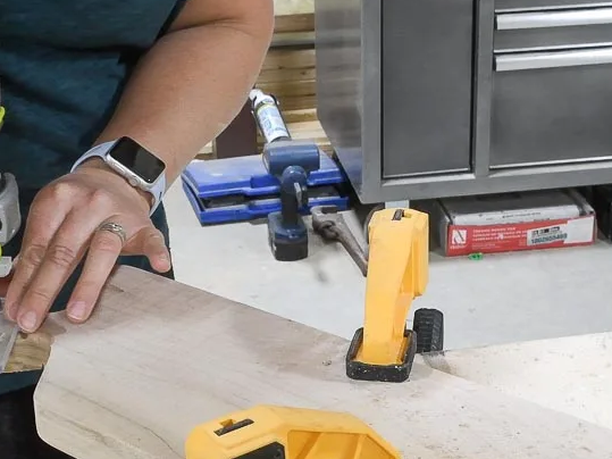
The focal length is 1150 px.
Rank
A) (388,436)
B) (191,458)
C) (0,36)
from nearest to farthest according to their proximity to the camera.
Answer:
(191,458)
(388,436)
(0,36)

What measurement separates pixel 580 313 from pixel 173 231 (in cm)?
106

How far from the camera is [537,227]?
287cm

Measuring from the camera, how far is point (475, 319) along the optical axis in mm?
2541

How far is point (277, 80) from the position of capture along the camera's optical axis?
11.4ft

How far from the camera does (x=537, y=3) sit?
2.65m

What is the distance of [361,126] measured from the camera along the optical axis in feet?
8.82

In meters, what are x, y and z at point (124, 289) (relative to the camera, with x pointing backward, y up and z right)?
(-1.01, -0.05, -0.16)

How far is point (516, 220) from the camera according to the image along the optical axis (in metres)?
2.86

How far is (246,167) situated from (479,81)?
29.2 inches

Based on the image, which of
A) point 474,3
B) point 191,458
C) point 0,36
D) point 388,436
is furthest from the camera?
point 474,3

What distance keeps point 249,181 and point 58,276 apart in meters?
2.12

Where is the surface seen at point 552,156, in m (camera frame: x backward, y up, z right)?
(-2.81, 0.18, 0.60)

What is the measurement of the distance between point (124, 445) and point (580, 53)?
211 cm

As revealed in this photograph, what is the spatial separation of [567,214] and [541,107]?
30 cm

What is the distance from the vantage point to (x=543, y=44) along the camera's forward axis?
269 cm

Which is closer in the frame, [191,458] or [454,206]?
[191,458]

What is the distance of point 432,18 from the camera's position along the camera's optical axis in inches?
103

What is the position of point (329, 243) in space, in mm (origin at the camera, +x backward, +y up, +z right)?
(-2895, -36, 60)

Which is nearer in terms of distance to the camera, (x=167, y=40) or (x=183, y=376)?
(x=183, y=376)

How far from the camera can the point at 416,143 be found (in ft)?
8.99

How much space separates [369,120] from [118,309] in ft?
5.77

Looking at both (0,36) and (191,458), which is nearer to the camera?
(191,458)
